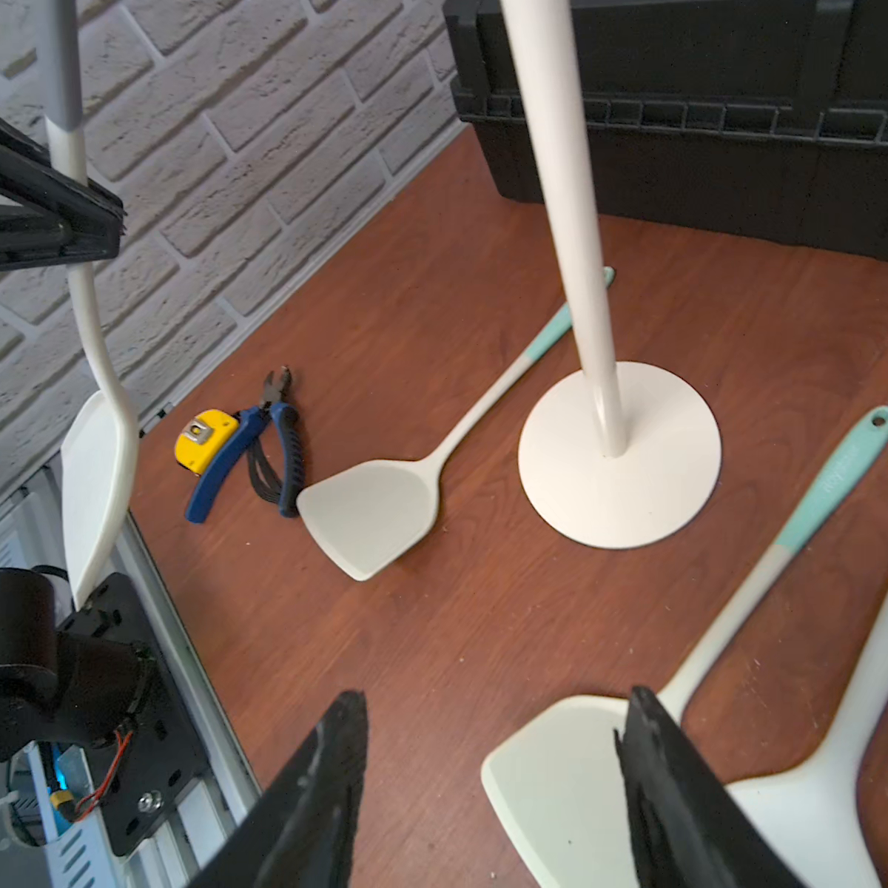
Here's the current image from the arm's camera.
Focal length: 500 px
The left/right displacement of the black toolbox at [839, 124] relative to the tool tip is 20.4 cm right.
The remaining forward travel before the fingers are even with the black toolbox is 28.6 cm.
Looking through the wrist camera, the vertical separation between the gripper's forward line and the black toolbox is 11.1 cm up.
